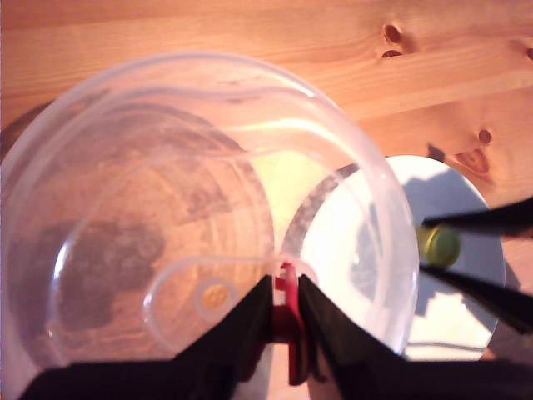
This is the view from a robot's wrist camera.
Operator: Would the capsule at 438,243 mostly fit inside a crop of the image's left half?
Robot: no
Operator: To put the capsule at 438,243 at the image centre by sliding the object itself, should it move right or left?
Robot: left
